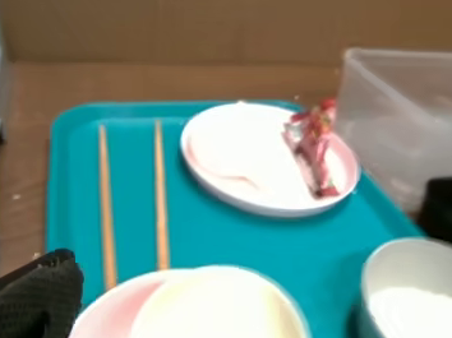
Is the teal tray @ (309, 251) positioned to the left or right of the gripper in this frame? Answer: Right
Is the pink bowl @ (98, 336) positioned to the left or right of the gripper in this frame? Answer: Left
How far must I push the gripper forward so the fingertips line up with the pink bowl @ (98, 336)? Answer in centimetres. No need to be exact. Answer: 7 cm
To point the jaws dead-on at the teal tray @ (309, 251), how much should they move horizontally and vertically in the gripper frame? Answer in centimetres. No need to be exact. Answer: 2 cm to the right; 18 cm down
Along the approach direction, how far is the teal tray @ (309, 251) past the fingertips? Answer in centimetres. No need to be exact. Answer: 20 cm
